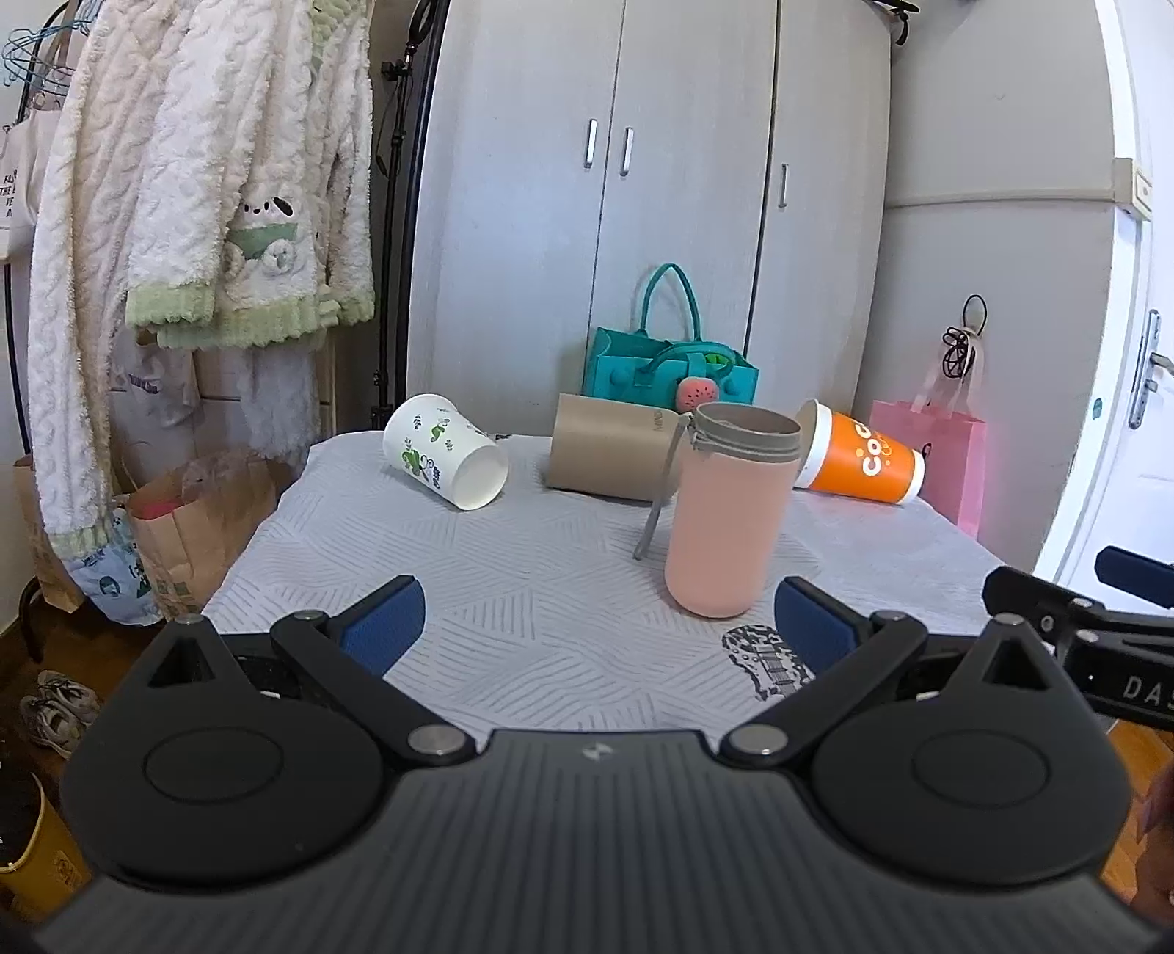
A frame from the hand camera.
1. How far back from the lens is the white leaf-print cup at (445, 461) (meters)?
0.364 meters
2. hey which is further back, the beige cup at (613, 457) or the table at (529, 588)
the beige cup
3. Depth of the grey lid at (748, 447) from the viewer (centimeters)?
25.4 centimeters
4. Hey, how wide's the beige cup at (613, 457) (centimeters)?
8.7 centimeters
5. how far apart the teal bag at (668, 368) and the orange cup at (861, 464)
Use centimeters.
45.6 centimeters
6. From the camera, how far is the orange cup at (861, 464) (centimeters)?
47.1 centimeters
